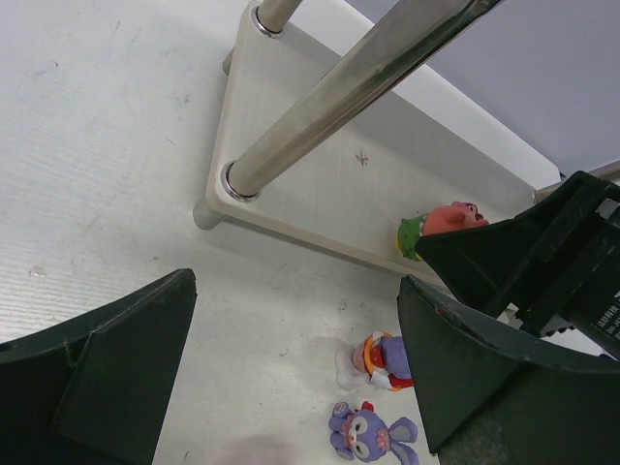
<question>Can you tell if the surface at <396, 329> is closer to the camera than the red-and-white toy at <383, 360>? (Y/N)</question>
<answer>N.</answer>
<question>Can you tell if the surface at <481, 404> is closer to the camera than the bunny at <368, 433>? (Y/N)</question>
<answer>Y.</answer>
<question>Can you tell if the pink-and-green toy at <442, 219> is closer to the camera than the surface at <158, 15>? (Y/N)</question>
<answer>Y.</answer>
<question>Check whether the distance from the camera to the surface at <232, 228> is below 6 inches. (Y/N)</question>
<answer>N.</answer>
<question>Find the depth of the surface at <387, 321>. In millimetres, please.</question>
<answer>394 millimetres, roughly.</answer>
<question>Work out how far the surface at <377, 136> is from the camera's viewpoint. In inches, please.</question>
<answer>Approximately 14.4 inches.</answer>
